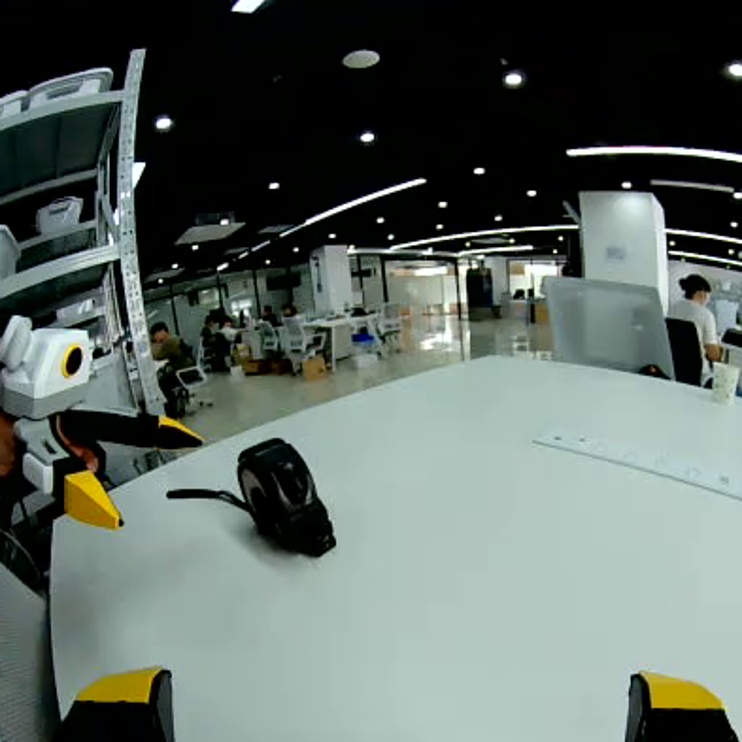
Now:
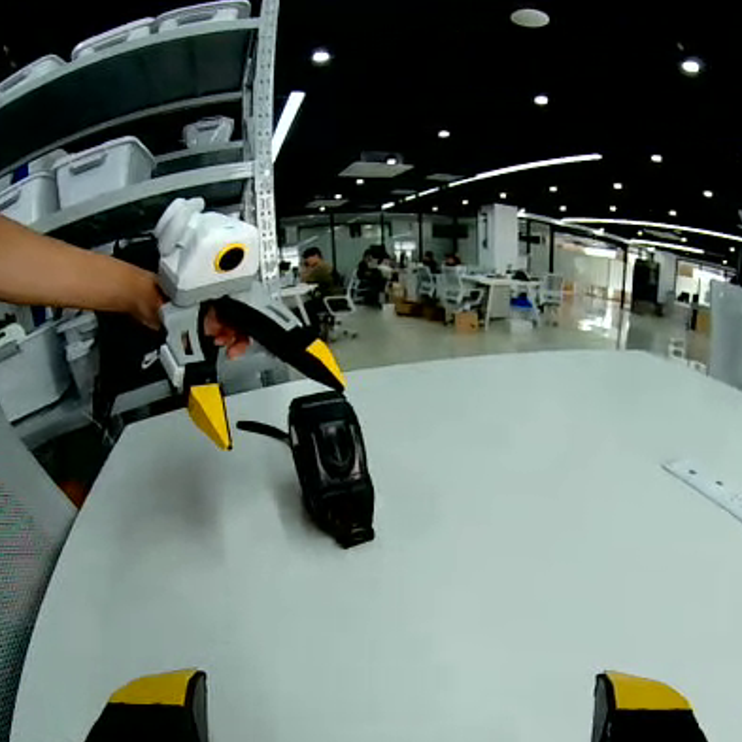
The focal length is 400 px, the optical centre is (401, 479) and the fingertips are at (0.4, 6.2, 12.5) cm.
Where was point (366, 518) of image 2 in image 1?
[326, 529]
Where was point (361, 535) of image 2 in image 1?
[328, 542]
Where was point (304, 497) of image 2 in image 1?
[264, 531]
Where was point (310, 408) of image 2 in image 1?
[263, 454]
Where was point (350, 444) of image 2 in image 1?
[303, 475]
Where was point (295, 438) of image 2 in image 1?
[251, 484]
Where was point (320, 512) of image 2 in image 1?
[287, 536]
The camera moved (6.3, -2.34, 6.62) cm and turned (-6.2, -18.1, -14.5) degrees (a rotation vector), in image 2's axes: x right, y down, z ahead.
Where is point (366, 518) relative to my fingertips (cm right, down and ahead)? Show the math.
Same point in image 1: (326, 529)
Lens distortion: small
With the camera's turn undone = (326, 529) rotated by (6.2, 18.1, 14.5) degrees = (448, 481)
Parallax in x = 448 - 366 = 82 px
Pixels from centre = 448 - 401 = 47 px
Depth = (focal length · move right - pixels from centre · move ahead) / parallax = (400 · 6.3 - 47 · 6.62) / 82 = (2520 - 311.14) / 82 = 2208.86 / 82 = 26.9 cm
Right of the camera = (x - centre x) · depth / focal length = (366 - 401) · 26.9 / 400 = -2.4 cm
Down from the camera = (y - centre y) · depth / focal length = (518 - 479) · 26.9 / 400 = 2.6 cm
From the fingertips = (right, down, depth) - fingertips = (-2.4, 2.6, 26.9) - (0.4, 6.2, 12.5) = (-2.8, -3.6, 14.4) cm
Would the fingertips close on that exact spot? no
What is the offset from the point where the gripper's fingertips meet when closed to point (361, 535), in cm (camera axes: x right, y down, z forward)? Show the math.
Same point in image 1: (328, 542)
Lens distortion: small
With the camera's turn undone = (328, 542) rotated by (6.2, 18.1, 14.5) degrees = (447, 494)
Parallax in x = 447 - 361 = 86 px
Pixels from centre = 447 - 401 = 46 px
Depth = (focal length · move right - pixels from centre · move ahead) / parallax = (400 · 6.3 - 46 · 6.62) / 86 = (2520 - 304.52) / 86 = 2215.48 / 86 = 25.8 cm
Right of the camera = (x - centre x) · depth / focal length = (361 - 401) · 25.8 / 400 = -2.6 cm
Down from the camera = (y - centre y) · depth / focal length = (535 - 479) · 25.8 / 400 = 3.6 cm
From the fingertips = (right, down, depth) - fingertips = (-2.6, 3.6, 25.8) - (0.4, 6.2, 12.5) = (-3.0, -2.6, 13.3) cm
Would the fingertips close on that exact spot? no
